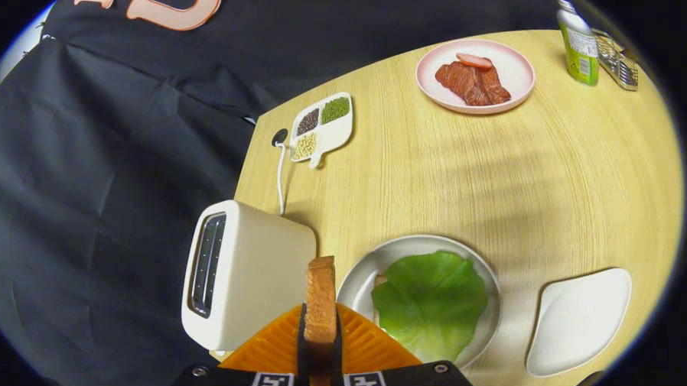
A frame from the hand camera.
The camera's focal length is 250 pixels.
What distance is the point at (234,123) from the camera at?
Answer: Roughly 90.4 cm.
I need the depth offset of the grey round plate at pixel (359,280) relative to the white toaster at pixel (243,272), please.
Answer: Roughly 4.7 cm.
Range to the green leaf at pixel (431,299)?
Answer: Roughly 23.7 cm.
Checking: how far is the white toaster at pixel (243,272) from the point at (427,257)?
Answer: Roughly 20.9 cm.
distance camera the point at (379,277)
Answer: Roughly 29.5 cm.
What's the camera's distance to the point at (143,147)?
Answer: Roughly 70.0 cm.
